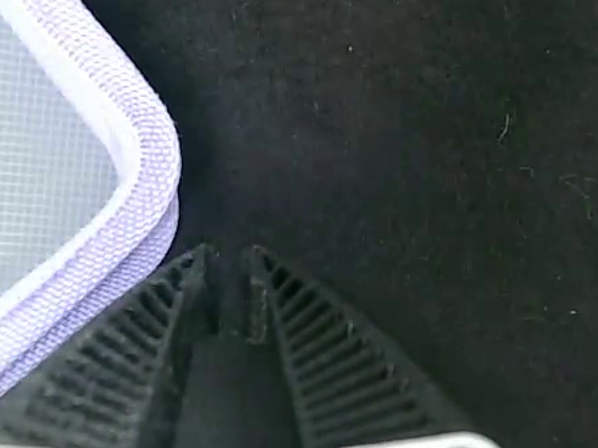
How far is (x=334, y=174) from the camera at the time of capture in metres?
0.18

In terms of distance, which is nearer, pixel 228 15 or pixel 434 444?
pixel 434 444

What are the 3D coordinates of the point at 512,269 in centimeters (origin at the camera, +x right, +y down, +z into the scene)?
(6.5, 1.4, 19.3)

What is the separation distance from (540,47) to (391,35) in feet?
0.16

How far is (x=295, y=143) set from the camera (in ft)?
0.60

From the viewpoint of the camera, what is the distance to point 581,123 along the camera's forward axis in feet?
0.64

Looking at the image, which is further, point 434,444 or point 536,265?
point 536,265

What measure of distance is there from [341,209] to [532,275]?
0.206ft

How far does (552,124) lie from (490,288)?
5.5 centimetres

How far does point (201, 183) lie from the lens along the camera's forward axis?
0.588 ft

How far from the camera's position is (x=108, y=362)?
0.10 m

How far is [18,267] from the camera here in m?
0.17

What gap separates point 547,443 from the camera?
19.6 centimetres

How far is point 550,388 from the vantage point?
0.20 meters

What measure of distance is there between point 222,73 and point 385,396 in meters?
0.12

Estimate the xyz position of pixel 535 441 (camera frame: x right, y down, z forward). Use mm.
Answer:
(72, 66, 196)

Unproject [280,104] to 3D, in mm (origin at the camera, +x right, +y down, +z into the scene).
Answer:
(-5, -36, 182)

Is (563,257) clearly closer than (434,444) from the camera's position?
No

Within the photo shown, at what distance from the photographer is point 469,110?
7.50 inches

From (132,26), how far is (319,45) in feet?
0.19
